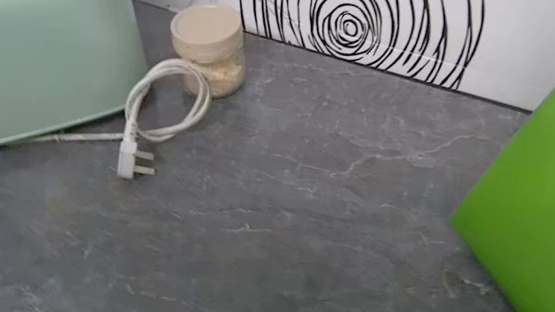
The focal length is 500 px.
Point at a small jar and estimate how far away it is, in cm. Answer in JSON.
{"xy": [207, 34], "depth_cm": 53.6}
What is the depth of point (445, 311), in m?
0.40
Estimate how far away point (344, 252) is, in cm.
43.8
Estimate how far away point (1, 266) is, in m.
0.46
